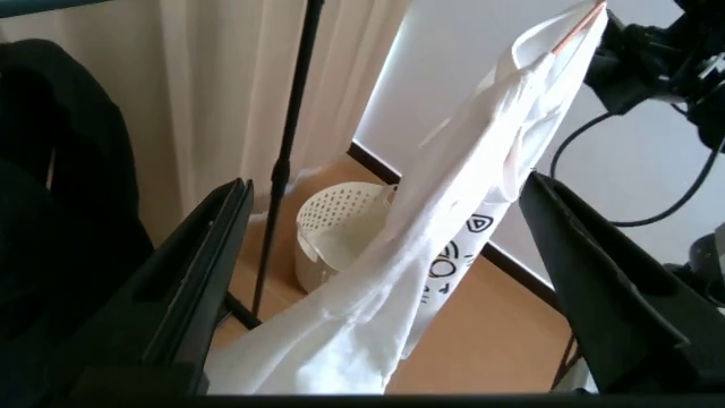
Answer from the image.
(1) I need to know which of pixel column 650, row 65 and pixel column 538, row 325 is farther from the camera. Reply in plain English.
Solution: Pixel column 538, row 325 is the more distant one.
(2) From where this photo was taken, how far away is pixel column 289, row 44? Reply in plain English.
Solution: Close to 88.3 cm.
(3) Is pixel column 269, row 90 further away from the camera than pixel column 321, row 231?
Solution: no
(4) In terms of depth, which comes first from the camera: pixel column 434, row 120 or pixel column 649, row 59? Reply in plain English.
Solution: Pixel column 649, row 59.
